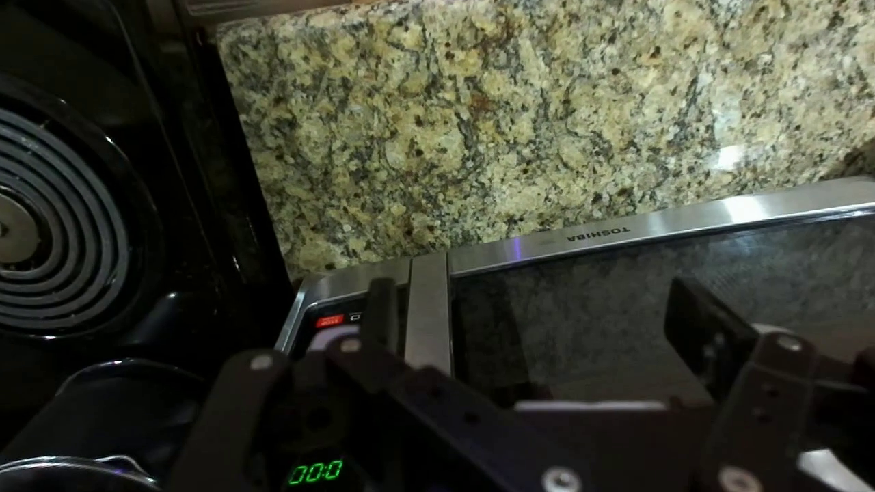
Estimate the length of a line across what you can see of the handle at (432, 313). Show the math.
Physical size ≈ 2.5 cm
Opposite edges: (407, 314), (449, 313)
Apparent size = √((449 − 407)² + (314 − 313)²) = 42 px
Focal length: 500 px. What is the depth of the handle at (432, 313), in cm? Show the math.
Distance from the camera = focal length × physical size ÷ apparent size = 500 × 2.5 ÷ 42 = 29.8 cm
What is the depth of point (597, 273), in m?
0.366
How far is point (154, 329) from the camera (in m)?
0.436
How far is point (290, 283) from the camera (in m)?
0.477
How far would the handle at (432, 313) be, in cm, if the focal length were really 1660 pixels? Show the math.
Distance from the camera = focal length × physical size ÷ apparent size = 1660 × 2.5 ÷ 42 = 98.8 cm
